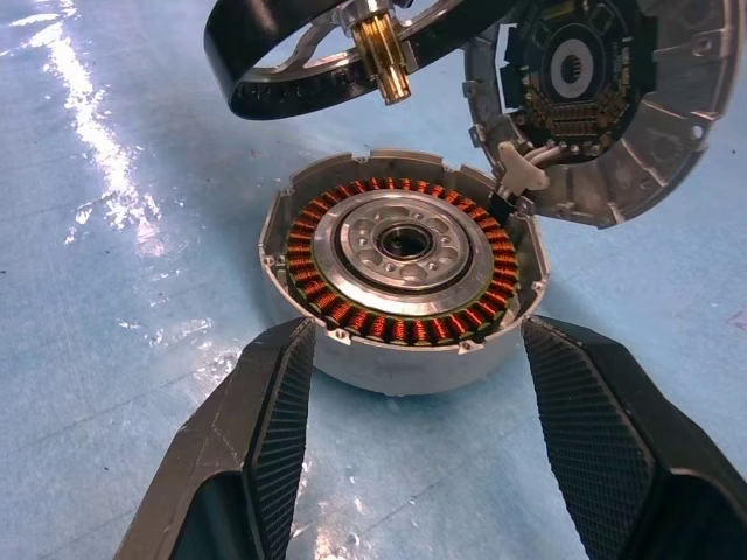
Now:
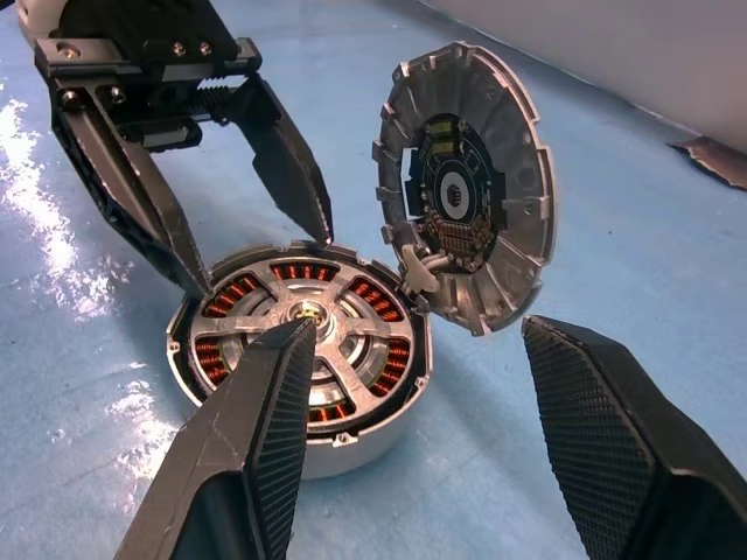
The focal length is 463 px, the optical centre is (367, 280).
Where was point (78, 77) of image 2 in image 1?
out of view
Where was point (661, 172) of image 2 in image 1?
out of view
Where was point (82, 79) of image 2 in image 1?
out of view
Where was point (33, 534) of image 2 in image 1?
[139, 428]
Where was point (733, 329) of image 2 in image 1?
out of view
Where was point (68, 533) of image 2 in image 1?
[171, 430]
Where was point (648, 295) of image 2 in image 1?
out of view
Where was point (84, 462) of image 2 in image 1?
[181, 366]
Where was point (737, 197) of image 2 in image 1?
out of view
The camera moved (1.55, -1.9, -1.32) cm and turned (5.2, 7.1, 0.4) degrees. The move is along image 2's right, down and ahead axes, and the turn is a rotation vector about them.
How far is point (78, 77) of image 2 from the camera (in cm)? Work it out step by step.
Match in image 1: out of view, so can't triangulate
Depth by eye ≈ 14.3 cm
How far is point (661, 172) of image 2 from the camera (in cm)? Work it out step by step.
Match in image 1: out of view, so can't triangulate
Depth by eye ≈ 41.4 cm
